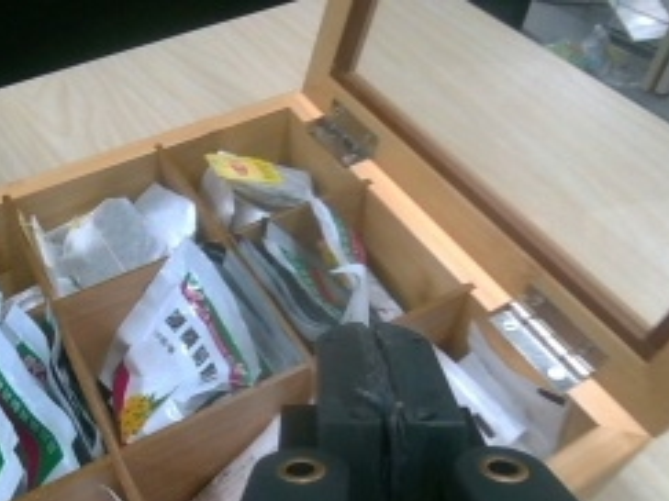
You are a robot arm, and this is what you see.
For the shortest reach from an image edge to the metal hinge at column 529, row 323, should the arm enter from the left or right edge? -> right
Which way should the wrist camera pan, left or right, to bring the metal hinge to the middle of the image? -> right
